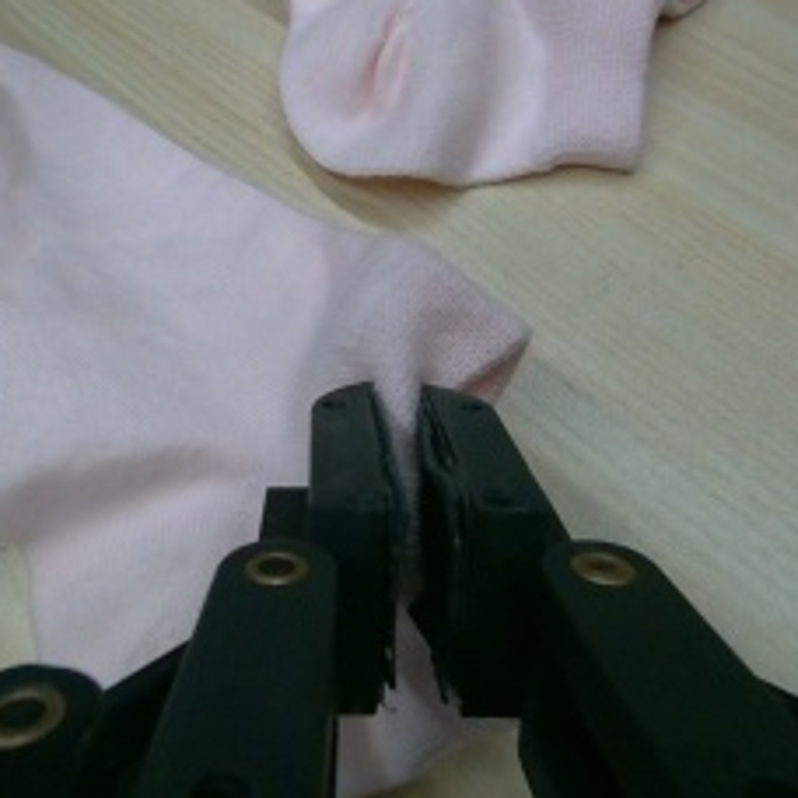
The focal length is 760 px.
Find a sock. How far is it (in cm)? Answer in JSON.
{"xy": [463, 82], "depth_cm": 13.8}
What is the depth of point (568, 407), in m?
0.12
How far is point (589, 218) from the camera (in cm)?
13.9
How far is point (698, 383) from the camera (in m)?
0.12
